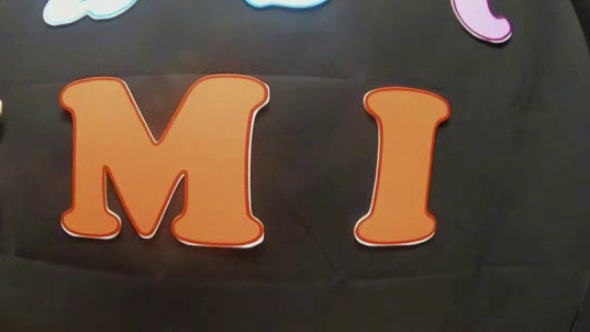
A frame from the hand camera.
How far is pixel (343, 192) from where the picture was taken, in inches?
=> Pixel (343, 192) sits about 22.8 in away.
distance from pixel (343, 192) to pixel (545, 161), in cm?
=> It comes to 46.6 cm.
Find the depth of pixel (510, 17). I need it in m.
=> Pixel (510, 17) sits about 0.611 m away.
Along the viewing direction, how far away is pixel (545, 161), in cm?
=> 61.7 cm.
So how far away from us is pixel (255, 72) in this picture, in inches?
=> I'd say 21.5 in.
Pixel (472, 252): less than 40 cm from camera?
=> Nope.
